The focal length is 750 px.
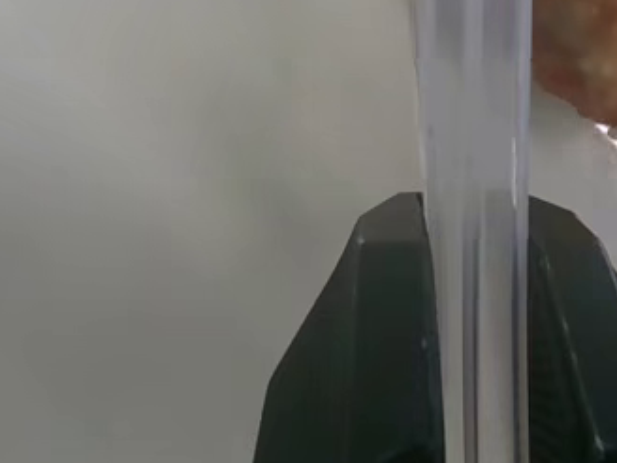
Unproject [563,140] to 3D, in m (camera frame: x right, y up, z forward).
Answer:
(0.045, 0.016, 0.127)

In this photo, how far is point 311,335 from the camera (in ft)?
0.229

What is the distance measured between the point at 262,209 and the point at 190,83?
27 millimetres

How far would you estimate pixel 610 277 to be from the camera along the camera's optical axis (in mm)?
71

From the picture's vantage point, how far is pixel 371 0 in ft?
0.438

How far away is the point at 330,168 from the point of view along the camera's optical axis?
0.444 feet

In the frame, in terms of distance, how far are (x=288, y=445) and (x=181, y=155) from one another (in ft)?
0.272

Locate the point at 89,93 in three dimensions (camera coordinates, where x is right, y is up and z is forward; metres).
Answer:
(-0.039, 0.025, 0.139)

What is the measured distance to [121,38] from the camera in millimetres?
139

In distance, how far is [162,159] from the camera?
138 millimetres

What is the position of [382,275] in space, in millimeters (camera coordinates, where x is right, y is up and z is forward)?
(7, -4, 71)

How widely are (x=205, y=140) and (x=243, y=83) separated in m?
0.012

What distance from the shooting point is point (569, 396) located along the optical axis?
2.49 inches

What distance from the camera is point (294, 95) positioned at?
0.448 ft

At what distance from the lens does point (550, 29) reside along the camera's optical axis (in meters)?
0.114
